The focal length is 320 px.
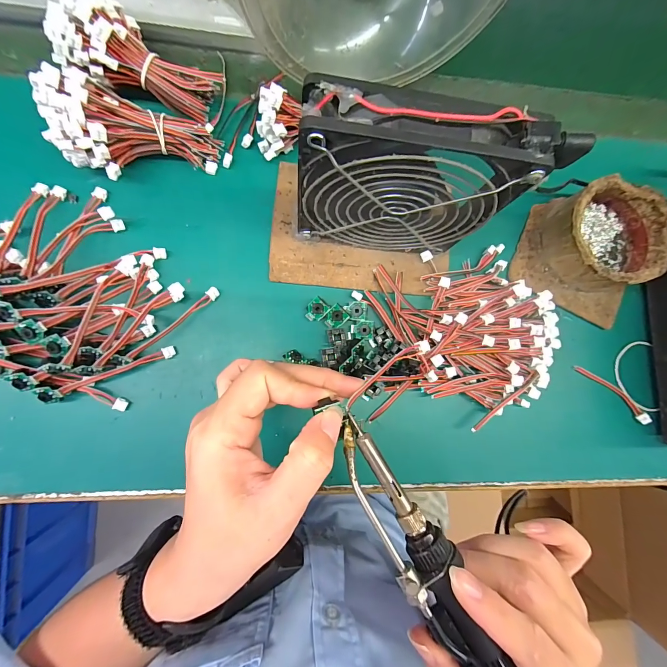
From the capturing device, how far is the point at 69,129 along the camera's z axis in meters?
0.200

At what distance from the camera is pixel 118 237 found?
0.241m

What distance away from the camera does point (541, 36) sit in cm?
30.7

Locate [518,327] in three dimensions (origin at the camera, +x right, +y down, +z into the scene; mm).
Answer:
(142, -5, 247)

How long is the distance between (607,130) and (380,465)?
37.6 centimetres

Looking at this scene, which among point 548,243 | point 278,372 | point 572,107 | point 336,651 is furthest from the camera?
point 572,107

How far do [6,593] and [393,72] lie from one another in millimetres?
1029

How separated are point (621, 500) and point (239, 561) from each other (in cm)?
105.9

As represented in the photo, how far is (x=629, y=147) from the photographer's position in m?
0.305

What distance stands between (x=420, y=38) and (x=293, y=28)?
0.097 metres

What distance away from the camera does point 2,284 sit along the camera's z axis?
0.193 meters

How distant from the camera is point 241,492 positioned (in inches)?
5.59

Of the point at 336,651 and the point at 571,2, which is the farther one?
the point at 571,2

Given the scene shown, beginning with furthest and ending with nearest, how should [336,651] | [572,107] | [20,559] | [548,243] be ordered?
[20,559]
[572,107]
[548,243]
[336,651]

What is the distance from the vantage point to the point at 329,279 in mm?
254

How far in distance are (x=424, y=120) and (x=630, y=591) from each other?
3.957 ft

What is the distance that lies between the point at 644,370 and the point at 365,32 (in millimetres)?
363

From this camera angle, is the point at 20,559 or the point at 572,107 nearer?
the point at 572,107

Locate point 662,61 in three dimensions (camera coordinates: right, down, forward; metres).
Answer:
(0.322, -0.267, 0.316)

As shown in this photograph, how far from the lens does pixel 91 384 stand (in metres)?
0.227

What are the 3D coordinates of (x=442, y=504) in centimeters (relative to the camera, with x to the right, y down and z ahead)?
(14.1, 22.1, 41.6)

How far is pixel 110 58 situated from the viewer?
213 mm

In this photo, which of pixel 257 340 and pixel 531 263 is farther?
pixel 531 263
